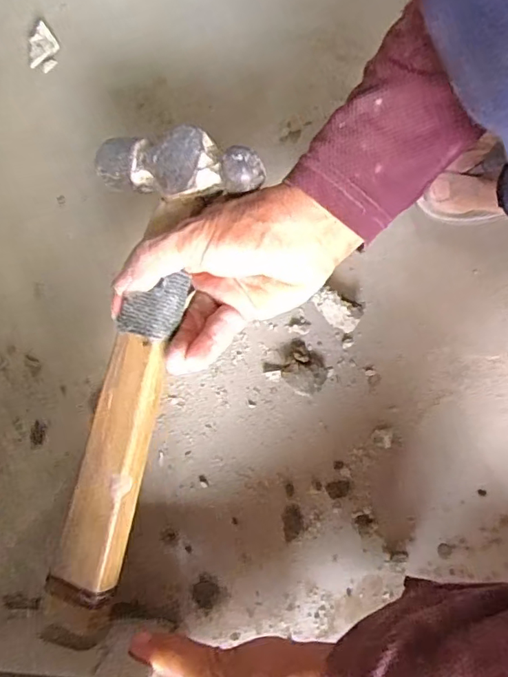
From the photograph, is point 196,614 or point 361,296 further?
point 361,296

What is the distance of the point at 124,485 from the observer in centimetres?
30.2

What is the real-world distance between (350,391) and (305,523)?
0.340 ft

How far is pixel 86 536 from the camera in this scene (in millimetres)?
302

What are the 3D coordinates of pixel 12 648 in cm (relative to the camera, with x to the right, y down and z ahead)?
(-16.6, 21.3, 35.2)

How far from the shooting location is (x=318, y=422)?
0.39 metres

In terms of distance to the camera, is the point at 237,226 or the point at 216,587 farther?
the point at 216,587

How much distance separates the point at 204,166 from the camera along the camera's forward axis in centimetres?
28.9

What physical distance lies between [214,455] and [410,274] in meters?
0.21

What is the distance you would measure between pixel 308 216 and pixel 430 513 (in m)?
0.24

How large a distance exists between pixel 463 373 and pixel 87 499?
0.28 metres

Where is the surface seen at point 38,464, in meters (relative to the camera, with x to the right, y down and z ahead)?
(-0.163, 0.095, 0.387)

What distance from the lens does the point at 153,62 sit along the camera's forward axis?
1.480ft

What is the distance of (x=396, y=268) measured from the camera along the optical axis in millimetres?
416

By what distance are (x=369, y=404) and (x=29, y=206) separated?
1.056 feet

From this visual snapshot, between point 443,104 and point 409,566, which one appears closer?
point 443,104

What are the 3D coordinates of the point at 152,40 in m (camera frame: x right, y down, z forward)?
(-0.091, -0.266, 0.457)

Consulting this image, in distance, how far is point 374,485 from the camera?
14.86 inches

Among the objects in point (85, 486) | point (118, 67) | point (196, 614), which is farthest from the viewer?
point (118, 67)

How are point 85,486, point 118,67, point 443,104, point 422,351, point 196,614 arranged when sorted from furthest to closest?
point 118,67 > point 422,351 > point 196,614 > point 85,486 > point 443,104

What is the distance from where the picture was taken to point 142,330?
30.0 cm

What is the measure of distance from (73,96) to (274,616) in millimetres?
455

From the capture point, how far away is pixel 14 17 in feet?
1.52
